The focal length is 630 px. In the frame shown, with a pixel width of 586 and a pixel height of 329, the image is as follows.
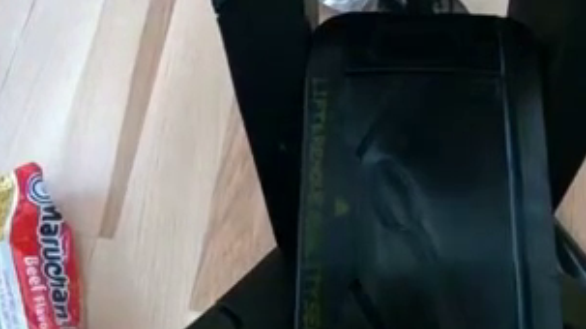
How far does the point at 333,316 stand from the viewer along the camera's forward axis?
0.218 ft

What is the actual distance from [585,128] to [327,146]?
35 millimetres

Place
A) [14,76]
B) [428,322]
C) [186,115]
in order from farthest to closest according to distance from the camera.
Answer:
[14,76] → [186,115] → [428,322]

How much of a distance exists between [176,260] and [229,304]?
20.0 centimetres

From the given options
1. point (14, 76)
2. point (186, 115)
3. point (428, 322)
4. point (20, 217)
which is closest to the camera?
point (428, 322)

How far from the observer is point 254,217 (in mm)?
266

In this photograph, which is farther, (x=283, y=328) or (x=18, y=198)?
(x=18, y=198)

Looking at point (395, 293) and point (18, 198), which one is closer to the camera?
point (395, 293)

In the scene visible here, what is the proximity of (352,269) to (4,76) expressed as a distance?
32.2cm

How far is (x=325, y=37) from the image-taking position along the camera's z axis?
8.0 cm

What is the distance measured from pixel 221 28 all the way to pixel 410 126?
0.088 ft

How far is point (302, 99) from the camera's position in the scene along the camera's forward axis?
82 millimetres

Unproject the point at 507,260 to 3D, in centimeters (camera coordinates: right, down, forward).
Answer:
(2.3, 1.0, 6.7)

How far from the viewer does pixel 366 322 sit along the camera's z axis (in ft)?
0.216

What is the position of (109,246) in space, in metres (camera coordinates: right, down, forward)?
(-0.080, 0.036, 0.286)

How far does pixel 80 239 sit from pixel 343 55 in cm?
24.2

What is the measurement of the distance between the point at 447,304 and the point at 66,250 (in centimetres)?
23.9

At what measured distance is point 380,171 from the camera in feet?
0.235

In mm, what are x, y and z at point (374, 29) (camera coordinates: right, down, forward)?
(10, -17, 79)

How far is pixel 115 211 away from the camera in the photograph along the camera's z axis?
291 millimetres

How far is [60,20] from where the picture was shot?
0.344 metres

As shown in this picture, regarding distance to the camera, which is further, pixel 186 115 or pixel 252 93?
pixel 186 115

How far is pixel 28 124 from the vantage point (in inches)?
12.85
